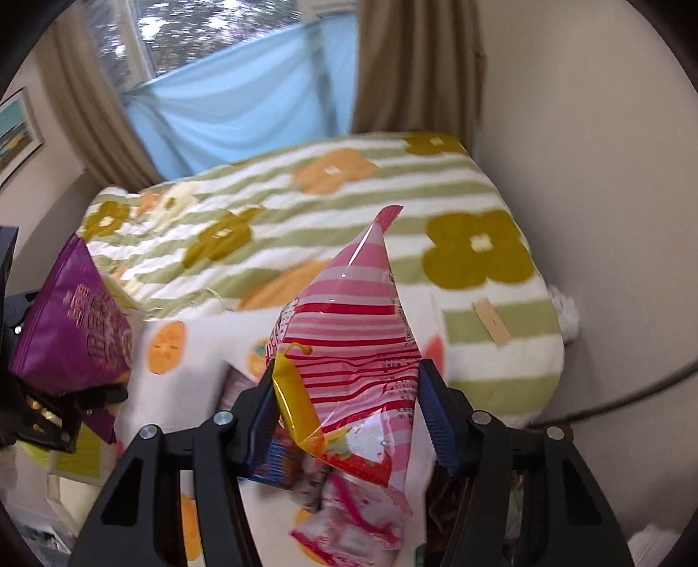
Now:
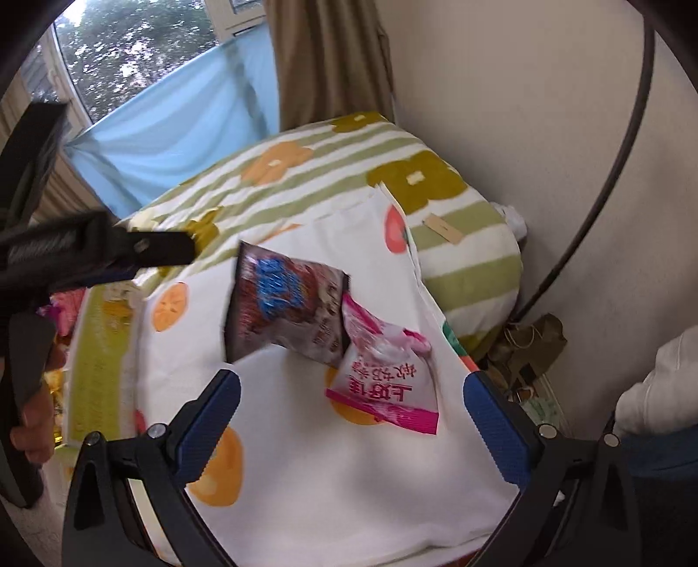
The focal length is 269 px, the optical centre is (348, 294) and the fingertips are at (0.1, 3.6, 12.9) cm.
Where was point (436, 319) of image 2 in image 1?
[415, 537]
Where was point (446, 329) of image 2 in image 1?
[418, 552]
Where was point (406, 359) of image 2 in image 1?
[372, 553]
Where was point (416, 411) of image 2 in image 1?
out of view
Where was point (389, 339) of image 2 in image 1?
[363, 528]
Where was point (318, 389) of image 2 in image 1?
[286, 524]
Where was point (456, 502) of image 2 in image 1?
out of view
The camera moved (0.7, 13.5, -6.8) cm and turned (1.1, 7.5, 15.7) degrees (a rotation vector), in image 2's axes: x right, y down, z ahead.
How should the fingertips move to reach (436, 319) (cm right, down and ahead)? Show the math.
In image 1: (415, 537)
Lens distortion: too large to triangulate
Depth by eye ≈ 20.2 cm
Right of the camera ≈ 6.9 cm
Down from the camera ≈ 1.9 cm
Offset = (right, down, depth) - fingertips = (6.9, 1.9, 20.2) - (0.1, 3.6, 12.9) = (6.8, -1.7, 7.3) cm
If I closed now, would that point be between the fingertips? no
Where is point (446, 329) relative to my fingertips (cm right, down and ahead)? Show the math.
In image 1: (418, 552)
Lens distortion: too large to triangulate
Depth by eye ≈ 19.4 cm
Right of the camera ≈ 7.5 cm
Down from the camera ≈ 2.6 cm
Offset = (right, down, depth) - fingertips = (7.5, 2.6, 19.4) - (0.1, 3.6, 12.9) = (7.4, -1.0, 6.5) cm
If I closed now, would that point be between the fingertips? no
